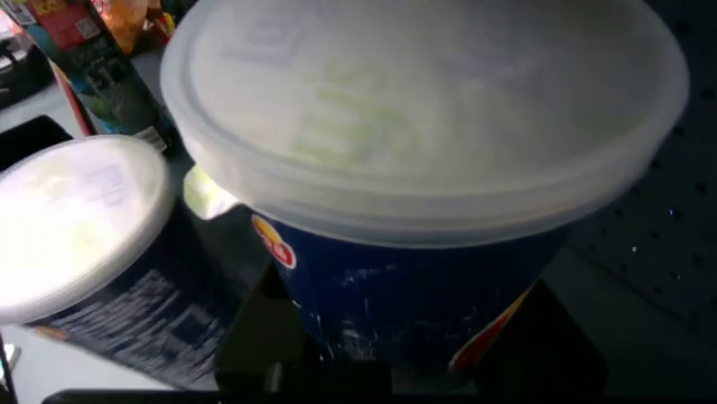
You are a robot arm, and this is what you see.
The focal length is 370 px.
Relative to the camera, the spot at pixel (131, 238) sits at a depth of 4 inches.
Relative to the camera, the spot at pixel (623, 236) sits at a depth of 10 inches.
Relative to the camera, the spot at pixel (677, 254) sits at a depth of 9 inches.
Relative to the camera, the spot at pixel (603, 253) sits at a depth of 11 inches.
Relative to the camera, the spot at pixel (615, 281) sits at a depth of 11 inches.
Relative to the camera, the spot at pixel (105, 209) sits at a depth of 4 inches.
